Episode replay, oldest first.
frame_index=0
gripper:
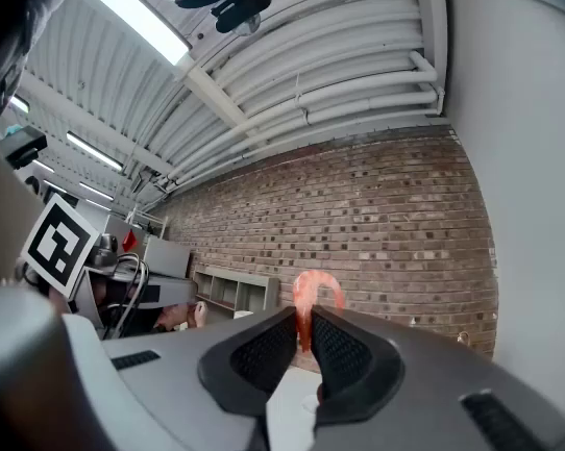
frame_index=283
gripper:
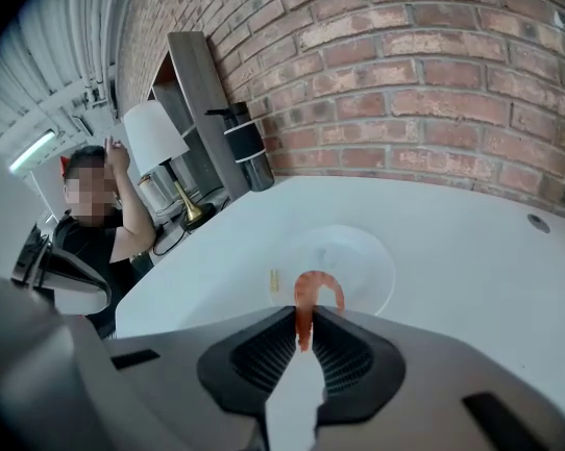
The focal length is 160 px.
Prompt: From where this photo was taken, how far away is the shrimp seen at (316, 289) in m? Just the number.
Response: 0.12

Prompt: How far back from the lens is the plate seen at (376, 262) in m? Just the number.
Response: 0.16

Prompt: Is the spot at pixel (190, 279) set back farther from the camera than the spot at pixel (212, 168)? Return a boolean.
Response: False

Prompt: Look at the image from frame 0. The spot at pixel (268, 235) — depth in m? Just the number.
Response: 1.28

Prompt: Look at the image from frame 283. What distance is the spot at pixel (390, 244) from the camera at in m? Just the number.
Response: 0.18

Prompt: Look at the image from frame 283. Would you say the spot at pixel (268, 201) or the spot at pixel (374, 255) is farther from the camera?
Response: spot at pixel (268, 201)

